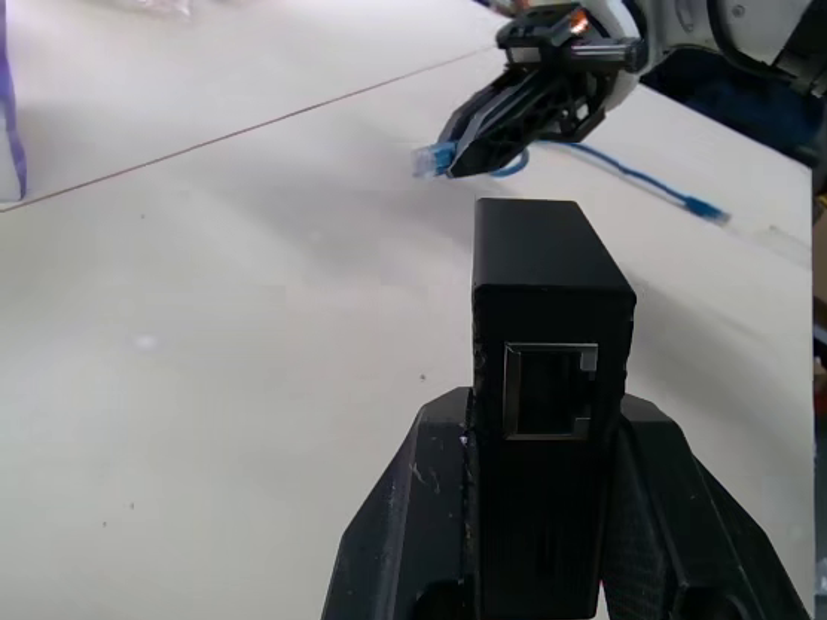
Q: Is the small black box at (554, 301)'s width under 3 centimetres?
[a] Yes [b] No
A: [a]
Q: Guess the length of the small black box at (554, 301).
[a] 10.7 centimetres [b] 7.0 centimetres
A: [b]
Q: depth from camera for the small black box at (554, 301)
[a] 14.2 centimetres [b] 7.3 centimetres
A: [b]
